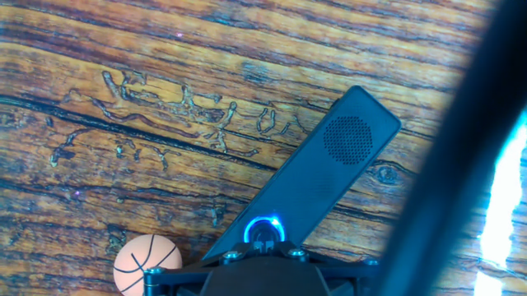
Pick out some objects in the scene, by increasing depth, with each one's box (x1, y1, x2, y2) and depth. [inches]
- orange toy basketball: [114, 234, 182, 296], 12.9 in
- black rectangular speaker: [204, 86, 401, 259], 13.1 in

